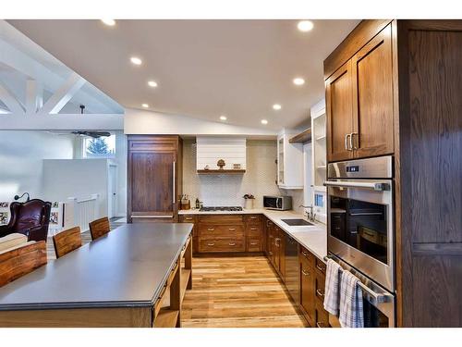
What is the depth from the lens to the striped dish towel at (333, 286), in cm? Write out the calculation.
Opposite edges: (333, 259), (330, 314)
Actual size across the line of sight ≈ 35.5 cm
Size in the image = √((333 − 330)² + (314 − 259)²) = 55 px
Focal length ≈ 260 px
Distance from the camera = focal length × actual size ÷ size in the image = 260 × 35.5 ÷ 55 = 167.8 cm
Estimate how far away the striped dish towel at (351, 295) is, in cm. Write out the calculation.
Opposite edges: (349, 271), (348, 327)
Actual size across the line of sight ≈ 31.8 cm
Size in the image = √((349 − 348)² + (327 − 271)²) = 56 px
Distance from the camera = focal length × actual size ÷ size in the image = 260 × 31.8 ÷ 56 = 147.6 cm
